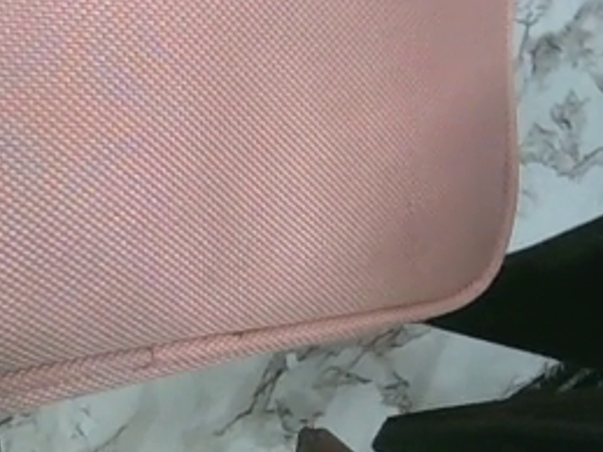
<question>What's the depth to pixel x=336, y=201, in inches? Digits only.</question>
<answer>8.5</answer>
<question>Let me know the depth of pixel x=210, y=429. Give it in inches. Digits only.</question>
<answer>12.7</answer>
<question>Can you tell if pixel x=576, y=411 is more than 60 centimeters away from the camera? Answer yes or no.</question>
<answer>no</answer>
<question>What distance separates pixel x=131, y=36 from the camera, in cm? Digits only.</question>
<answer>16.9</answer>
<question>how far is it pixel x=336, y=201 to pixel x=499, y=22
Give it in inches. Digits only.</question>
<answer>2.8</answer>
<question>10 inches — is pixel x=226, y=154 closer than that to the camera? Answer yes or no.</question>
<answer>yes</answer>
